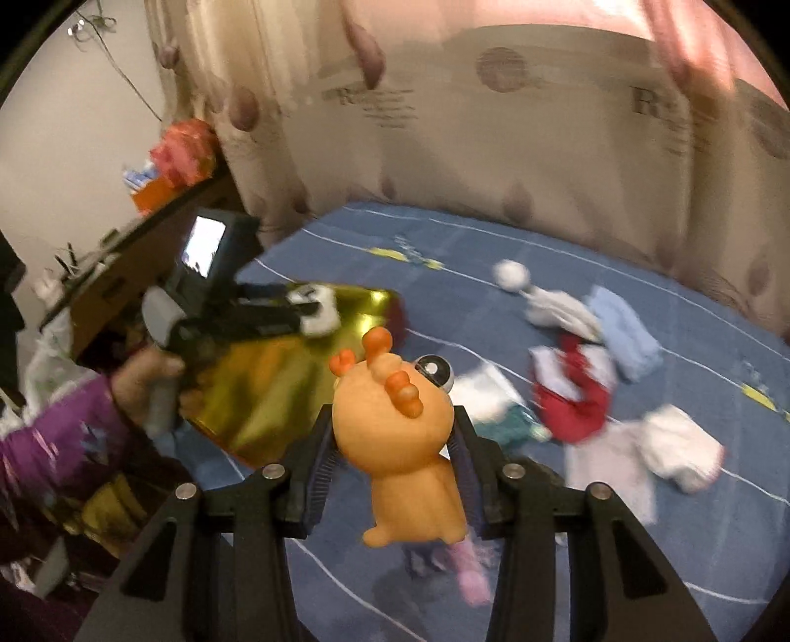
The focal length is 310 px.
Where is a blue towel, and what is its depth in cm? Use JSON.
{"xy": [632, 346], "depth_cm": 23.9}
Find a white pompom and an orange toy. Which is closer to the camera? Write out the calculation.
White pompom: pixel (511, 275), depth: about 35.7 cm
Orange toy: pixel (393, 418), depth: about 9.6 cm
Comparison: 9.6 < 35.7
Answer: orange toy
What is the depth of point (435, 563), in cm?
17.5
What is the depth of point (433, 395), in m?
0.103
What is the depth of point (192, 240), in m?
0.209
